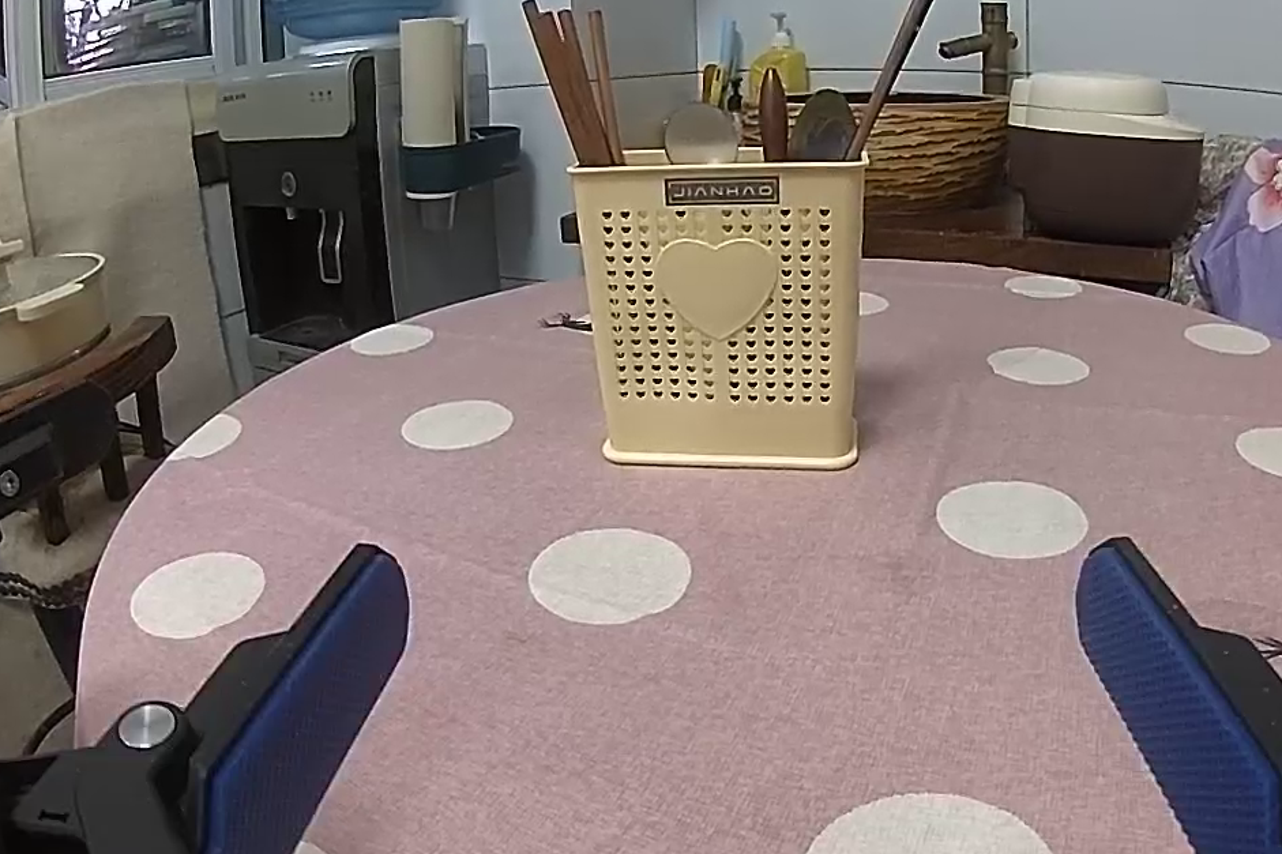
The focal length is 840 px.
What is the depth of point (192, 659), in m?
0.26
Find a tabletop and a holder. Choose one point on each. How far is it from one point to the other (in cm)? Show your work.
Tabletop: pixel (740, 657), depth: about 28.2 cm
Holder: pixel (729, 303), depth: about 39.8 cm
Offset across the image: about 12.8 cm
Depth offset = 39.8 - 28.2 = 11.6 cm
Straight-line distance = sqrt(offset across the image^2 + depth offset^2) = sqrt(12.8^2 + 11.6^2) = 17.3 cm
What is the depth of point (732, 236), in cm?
38.7
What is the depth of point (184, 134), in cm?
102.3
